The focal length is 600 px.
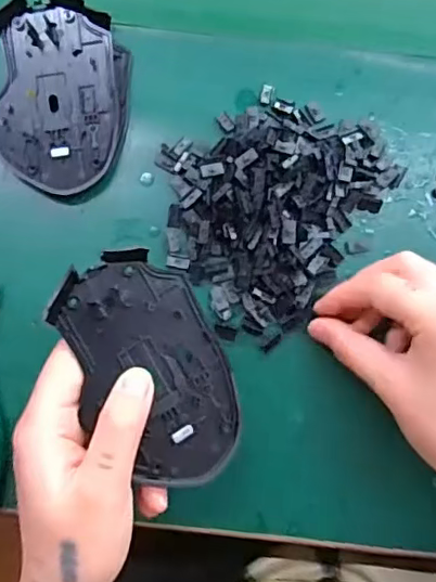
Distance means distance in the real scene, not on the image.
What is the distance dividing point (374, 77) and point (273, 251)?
13.8 centimetres

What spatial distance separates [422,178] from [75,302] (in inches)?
8.96

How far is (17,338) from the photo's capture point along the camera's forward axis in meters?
0.359

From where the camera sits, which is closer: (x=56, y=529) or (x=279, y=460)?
(x=56, y=529)

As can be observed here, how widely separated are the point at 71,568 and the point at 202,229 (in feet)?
0.602

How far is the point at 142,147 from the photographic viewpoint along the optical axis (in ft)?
1.205

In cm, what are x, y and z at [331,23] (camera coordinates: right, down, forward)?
(7.7, -18.0, 38.9)

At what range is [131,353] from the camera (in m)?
0.297

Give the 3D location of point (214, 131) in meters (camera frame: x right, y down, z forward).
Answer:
(-0.002, -0.100, 0.370)

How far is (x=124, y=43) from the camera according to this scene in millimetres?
372

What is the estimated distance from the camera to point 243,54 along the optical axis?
15.02 inches

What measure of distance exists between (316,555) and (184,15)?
36.7 cm

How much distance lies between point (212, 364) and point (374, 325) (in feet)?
0.353

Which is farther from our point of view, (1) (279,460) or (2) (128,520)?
(1) (279,460)

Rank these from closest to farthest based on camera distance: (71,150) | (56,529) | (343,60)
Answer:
(56,529), (71,150), (343,60)

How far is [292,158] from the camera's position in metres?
0.356

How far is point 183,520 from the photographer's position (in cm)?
35.6

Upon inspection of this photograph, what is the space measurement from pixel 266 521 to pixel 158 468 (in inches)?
3.54

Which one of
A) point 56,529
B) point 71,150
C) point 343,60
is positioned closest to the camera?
point 56,529

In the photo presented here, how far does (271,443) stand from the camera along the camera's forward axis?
36.1 cm

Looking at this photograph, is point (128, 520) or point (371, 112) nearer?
point (128, 520)

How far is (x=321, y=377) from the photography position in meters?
0.359

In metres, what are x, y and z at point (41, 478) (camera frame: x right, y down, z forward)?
(-0.078, 0.081, 0.276)
